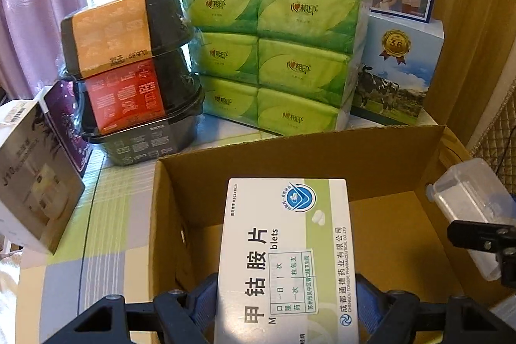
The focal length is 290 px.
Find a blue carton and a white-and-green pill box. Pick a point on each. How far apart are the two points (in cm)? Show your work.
Blue carton: pixel (401, 76), depth ≈ 41.3 cm
White-and-green pill box: pixel (287, 260), depth ≈ 14.2 cm
Offset in the image plane ≈ 30.9 cm
Depth offset = 41.3 - 14.2 = 27.1 cm
Straight-line distance = √(offset in the image plane² + depth offset²) = √(30.9² + 27.1²) = 41.1 cm
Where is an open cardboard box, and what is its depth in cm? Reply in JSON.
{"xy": [170, 233], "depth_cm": 24.2}
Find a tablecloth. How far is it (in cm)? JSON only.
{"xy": [100, 226], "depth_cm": 35.4}
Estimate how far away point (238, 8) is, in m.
0.316
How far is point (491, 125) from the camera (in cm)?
72.0
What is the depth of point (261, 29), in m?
0.331
